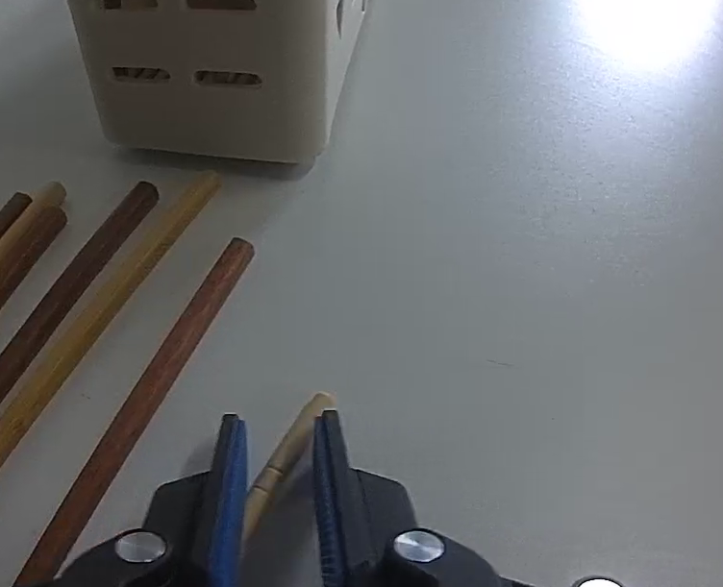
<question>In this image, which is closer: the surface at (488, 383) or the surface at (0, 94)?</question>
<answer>surface at (488, 383)</answer>
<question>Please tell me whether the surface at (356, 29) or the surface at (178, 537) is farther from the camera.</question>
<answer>surface at (356, 29)</answer>
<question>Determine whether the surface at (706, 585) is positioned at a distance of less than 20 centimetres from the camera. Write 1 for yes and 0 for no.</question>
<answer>1</answer>
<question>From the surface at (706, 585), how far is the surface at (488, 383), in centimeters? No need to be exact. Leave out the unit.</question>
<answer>7</answer>
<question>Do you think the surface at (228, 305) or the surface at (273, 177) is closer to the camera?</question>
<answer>surface at (228, 305)</answer>
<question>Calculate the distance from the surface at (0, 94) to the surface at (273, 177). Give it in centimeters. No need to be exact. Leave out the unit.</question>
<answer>13</answer>
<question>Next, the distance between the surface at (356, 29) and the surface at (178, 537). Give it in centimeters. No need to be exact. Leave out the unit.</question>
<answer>18</answer>
